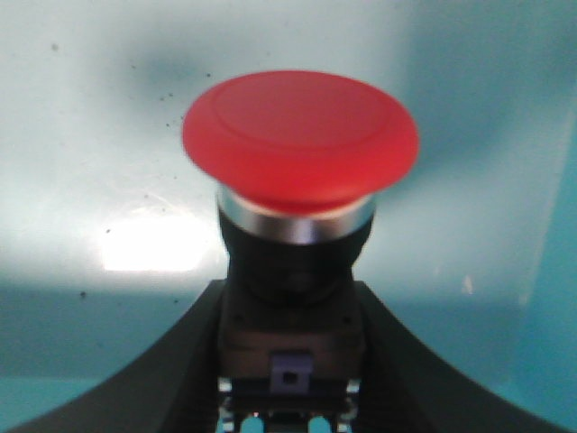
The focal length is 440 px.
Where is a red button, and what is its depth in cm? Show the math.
Position in the image: (303, 142)
Edge pixels: (184, 142), (416, 142)
Size in pixels = 416 - 184 = 232 px
Physical size ~ 4.1 cm
Distance from the camera = focal length * physical size / size in pixels = 440 * 4.1 / 232 = 7.8 cm
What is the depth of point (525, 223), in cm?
17.0
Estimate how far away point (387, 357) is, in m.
0.078
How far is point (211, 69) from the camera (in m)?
0.146
